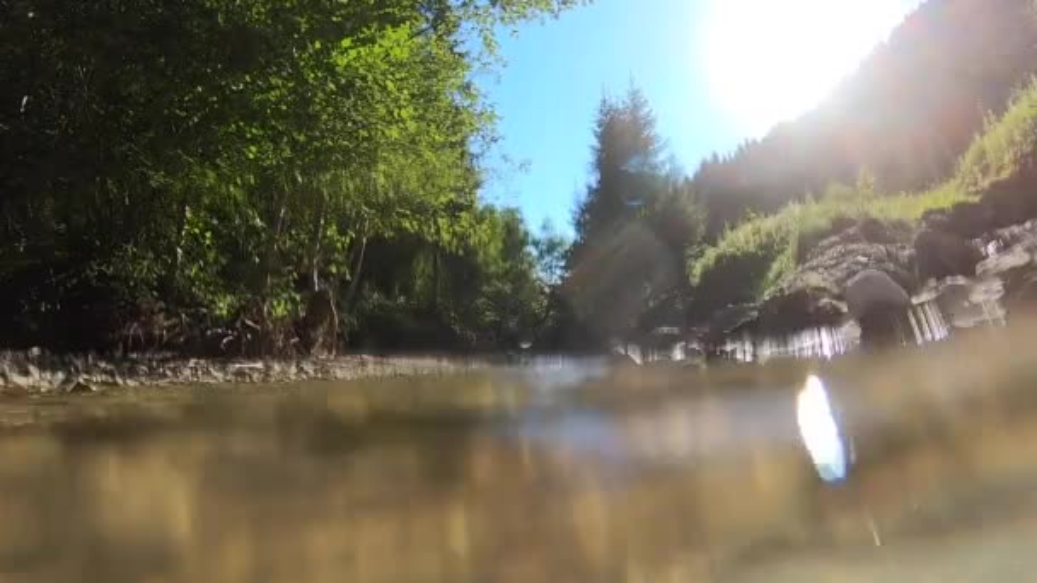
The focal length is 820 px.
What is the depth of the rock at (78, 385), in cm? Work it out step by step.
Edge pixels: (64, 389), (95, 387)
True span ≈ 31.7 cm
Apparent span = √((95 − 64)² + (389 − 387)²) = 31 px
Distance from the camera = focal length × true span ÷ apparent span = 820 × 31.7 ÷ 31 = 838.5 cm
